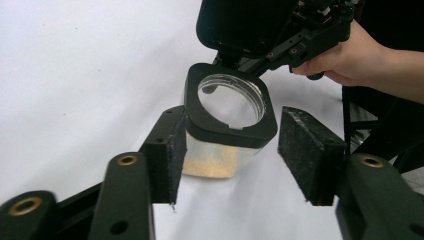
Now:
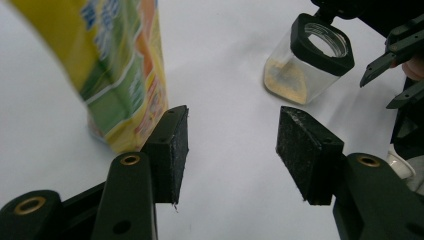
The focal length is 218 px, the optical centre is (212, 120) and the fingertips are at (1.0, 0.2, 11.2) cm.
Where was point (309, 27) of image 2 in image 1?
[210, 79]
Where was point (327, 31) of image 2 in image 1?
[236, 80]
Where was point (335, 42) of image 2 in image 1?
[249, 92]
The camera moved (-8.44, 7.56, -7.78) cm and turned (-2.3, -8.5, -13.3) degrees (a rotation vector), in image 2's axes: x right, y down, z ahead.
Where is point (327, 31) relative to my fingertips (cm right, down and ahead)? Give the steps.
Match in image 1: (236, 80)
Lens distortion: small
With the camera's turn undone = (236, 80) rotated by (2.3, 8.5, 13.3) degrees = (280, 80)
Disparity in y = 80 − 31 = 49 px
Pixels from centre = 80 − 120 = -40 px
Depth = (focal length × move down − pixels from centre × move ahead) ÷ disparity = (218 × 7.56 − (-40) × (-7.78)) ÷ 49 = (1648.08 − 311.2) ÷ 49 = 1336.88 ÷ 49 = 27.3 cm
Right of the camera ≈ 14.6 cm
Down from the camera ≈ -11.2 cm
From the fingertips = (right, down, depth) − fingertips = (14.6, -11.2, 27.3) − (1.0, 0.2, 11.2) = (13.6, -11.4, 16.1) cm
Between the fingers? no
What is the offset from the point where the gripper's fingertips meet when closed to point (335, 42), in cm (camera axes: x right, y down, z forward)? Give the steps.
Match in image 1: (249, 92)
Lens distortion: small
With the camera's turn undone = (249, 92) rotated by (2.3, 8.5, 13.3) degrees = (290, 95)
Disparity in y = 95 − 42 = 53 px
Pixels from centre = 95 − 120 = -25 px
Depth = (focal length × move down − pixels from centre × move ahead) ÷ disparity = (218 × 7.56 − (-25) × (-7.78)) ÷ 53 = (1648.08 − 194.5) ÷ 53 = 1453.58 ÷ 53 = 27.4 cm
Right of the camera ≈ 15.7 cm
Down from the camera ≈ -9.9 cm
From the fingertips = (right, down, depth) − fingertips = (15.7, -9.9, 27.4) − (1.0, 0.2, 11.2) = (14.7, -10.1, 16.2) cm
Between the fingers? no
